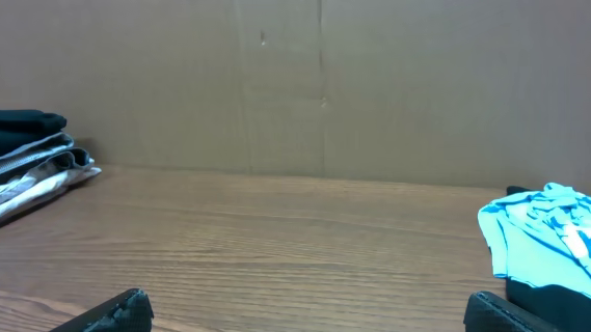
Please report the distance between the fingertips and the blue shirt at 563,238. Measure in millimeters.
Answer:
My estimate: 449mm.
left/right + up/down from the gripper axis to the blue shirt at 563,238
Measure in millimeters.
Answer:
Move 315mm right and 159mm down.
